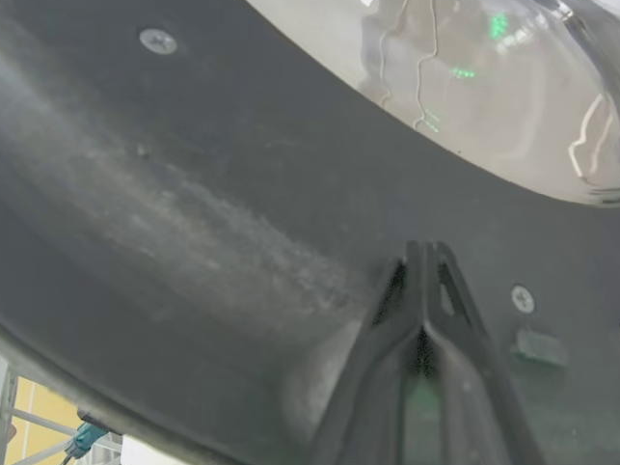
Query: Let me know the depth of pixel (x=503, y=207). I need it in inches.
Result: 6.4 in.
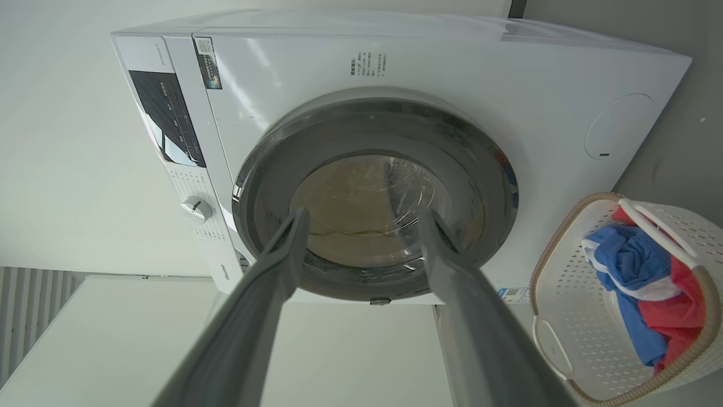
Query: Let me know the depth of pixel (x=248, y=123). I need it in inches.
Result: 16.5 in.
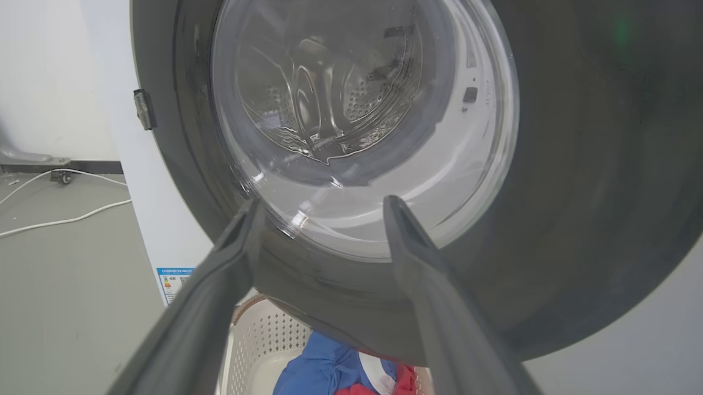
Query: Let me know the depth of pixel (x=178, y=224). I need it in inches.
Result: 18.7 in.
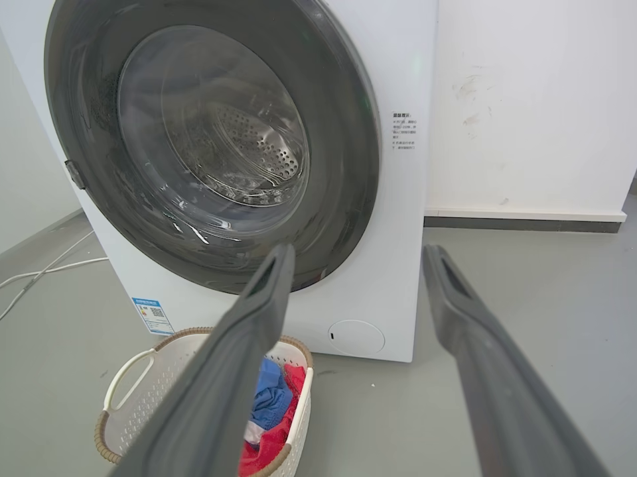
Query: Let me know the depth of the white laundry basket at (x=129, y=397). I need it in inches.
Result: 21.4 in.
